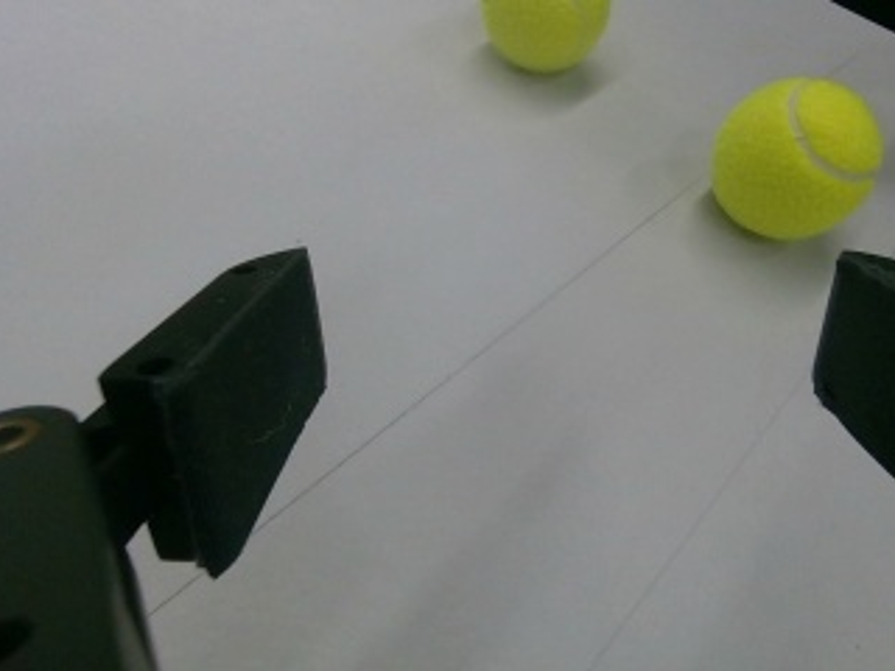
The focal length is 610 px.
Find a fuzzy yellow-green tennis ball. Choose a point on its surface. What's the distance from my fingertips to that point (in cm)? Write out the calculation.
Where the fingertips would meet: at (558, 309), depth: about 10.8 cm
Fuzzy yellow-green tennis ball: at (795, 155), depth: about 23.2 cm
Forward = object depth - fingertip depth = 23.2 - 10.8 = 12.4 cm
Right of the fingertips: about 9.7 cm
Down from the fingertips: about -6.5 cm
Distance = sqrt(forward^2 + right^2 + down^2) = sqrt(12.4^2 + 9.7^2 + (-6.5)^2) = 17.0 cm
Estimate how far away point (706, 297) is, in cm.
25.2
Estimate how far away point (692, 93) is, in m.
0.34
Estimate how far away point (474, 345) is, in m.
0.22
